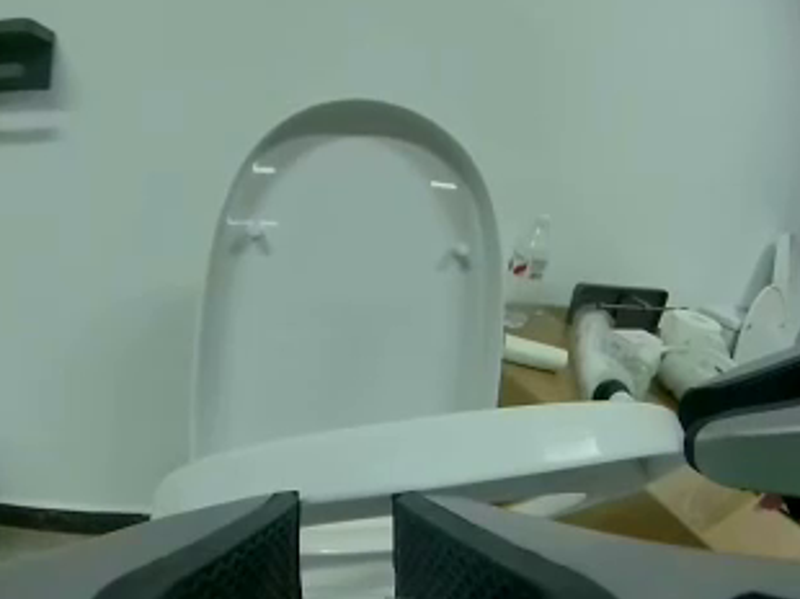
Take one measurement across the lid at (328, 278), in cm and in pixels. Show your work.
Real span ≈ 35.9 cm
Opposite edges: (207, 278), (501, 278)
Span in pixels = 501 - 207 = 294 px
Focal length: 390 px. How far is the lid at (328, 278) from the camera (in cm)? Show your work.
Distance = focal length · real span / span in pixels = 390 · 35.9 / 294 = 47.6 cm
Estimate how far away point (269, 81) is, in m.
0.59
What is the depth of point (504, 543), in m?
0.08
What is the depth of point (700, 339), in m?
0.59
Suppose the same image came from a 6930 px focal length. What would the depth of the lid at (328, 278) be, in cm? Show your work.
Distance = focal length · real span / span in pixels = 6930 · 35.9 / 294 = 846.2 cm
